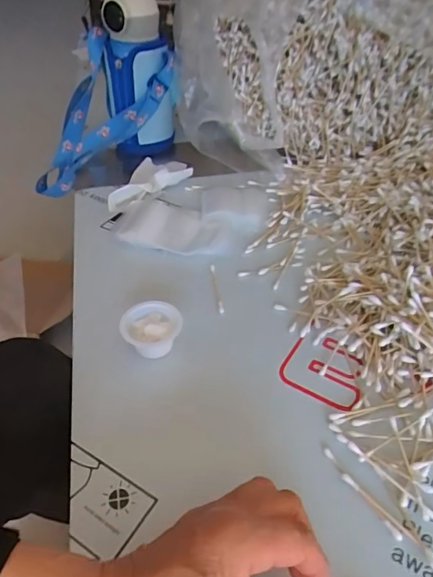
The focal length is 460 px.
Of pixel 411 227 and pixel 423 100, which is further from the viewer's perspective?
pixel 423 100

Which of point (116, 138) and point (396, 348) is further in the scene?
point (116, 138)

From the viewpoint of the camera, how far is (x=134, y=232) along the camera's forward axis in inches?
20.74

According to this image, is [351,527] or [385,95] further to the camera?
[385,95]

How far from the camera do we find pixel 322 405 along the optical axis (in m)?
0.375

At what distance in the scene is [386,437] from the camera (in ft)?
1.137

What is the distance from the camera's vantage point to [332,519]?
31.2 cm

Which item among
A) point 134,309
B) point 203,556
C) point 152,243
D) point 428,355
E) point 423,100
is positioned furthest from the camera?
point 423,100

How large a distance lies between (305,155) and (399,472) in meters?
0.461

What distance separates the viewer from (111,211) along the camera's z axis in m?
0.574

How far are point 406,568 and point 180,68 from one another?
622mm

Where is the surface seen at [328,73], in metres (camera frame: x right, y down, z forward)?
(0.150, -0.288, 0.614)

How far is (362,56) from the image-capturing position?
59.6 cm

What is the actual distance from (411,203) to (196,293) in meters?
0.273

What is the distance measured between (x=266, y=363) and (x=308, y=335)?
0.051 metres

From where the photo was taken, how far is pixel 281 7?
1.895 feet

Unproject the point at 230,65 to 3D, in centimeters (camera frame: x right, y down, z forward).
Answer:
(2.0, -31.5, 64.8)

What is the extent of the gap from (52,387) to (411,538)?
29.6 centimetres

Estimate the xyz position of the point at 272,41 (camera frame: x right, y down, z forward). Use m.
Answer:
(0.072, -0.317, 0.586)

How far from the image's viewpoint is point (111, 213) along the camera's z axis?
0.569 m

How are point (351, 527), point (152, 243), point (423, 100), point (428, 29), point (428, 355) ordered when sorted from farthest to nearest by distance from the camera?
point (423, 100) → point (428, 29) → point (152, 243) → point (428, 355) → point (351, 527)

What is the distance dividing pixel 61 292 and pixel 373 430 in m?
1.057

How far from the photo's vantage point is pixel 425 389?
0.380m
